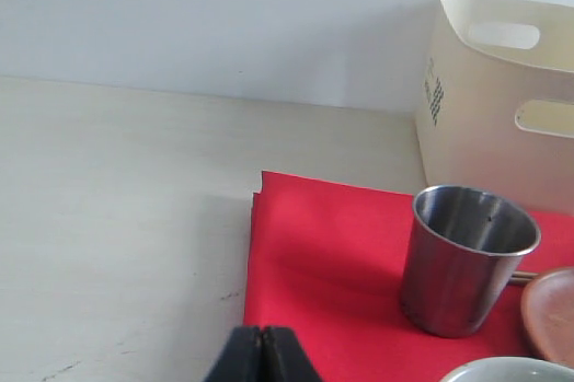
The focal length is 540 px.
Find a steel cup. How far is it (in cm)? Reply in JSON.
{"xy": [465, 257], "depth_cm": 31.3}
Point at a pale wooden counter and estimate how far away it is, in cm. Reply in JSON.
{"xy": [76, 203], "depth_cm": 46.9}
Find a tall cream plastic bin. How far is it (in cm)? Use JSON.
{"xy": [526, 93], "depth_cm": 41.9}
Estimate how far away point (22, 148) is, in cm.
53.4
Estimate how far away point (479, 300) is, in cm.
33.4
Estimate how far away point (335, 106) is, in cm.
68.0
